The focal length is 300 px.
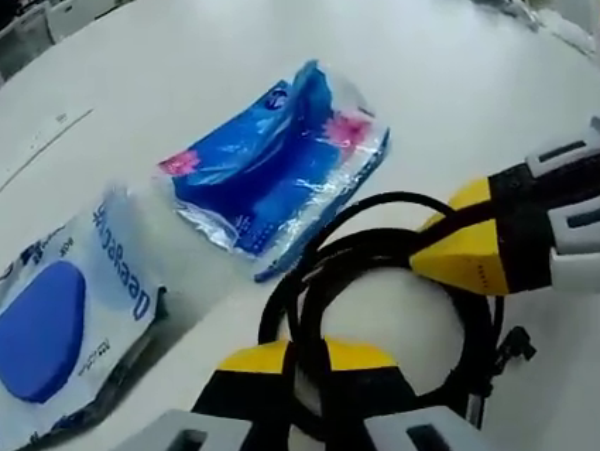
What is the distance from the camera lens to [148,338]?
125 millimetres

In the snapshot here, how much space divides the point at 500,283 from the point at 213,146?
0.189m

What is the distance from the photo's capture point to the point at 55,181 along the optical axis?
196 millimetres

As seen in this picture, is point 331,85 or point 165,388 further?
point 331,85

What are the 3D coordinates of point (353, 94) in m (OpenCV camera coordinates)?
(0.038, -0.092, 0.193)

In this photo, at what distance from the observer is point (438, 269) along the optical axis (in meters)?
0.118

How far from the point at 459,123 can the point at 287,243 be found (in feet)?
0.576

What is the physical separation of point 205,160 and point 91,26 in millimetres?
731

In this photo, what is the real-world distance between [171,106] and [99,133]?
3.03 inches

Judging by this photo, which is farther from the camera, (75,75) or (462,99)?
(75,75)

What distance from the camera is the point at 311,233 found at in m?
0.158

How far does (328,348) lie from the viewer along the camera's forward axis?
0.099 m

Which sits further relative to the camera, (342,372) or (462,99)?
(462,99)

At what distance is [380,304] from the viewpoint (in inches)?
5.50

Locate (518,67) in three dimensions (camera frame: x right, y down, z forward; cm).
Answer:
(30.2, -21.3, 28.4)

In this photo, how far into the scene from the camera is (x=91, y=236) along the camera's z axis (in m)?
0.155

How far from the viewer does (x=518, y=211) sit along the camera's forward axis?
0.093 m

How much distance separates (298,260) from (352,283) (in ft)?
0.097

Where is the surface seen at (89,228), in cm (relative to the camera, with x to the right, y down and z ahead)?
(-13.5, 0.3, 15.7)

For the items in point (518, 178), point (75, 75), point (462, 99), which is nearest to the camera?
point (518, 178)

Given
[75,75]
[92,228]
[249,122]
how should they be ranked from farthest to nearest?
[75,75] > [249,122] > [92,228]

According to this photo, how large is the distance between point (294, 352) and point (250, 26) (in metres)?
0.389

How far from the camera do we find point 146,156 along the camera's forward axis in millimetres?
202
